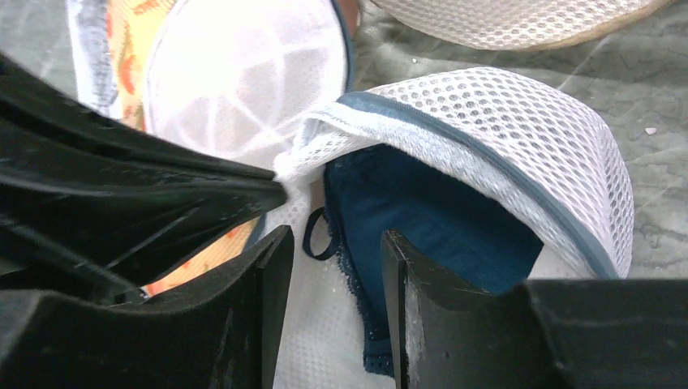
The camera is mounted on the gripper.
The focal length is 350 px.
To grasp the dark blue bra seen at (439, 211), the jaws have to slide right.
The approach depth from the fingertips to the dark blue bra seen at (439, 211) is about 0.033 m.
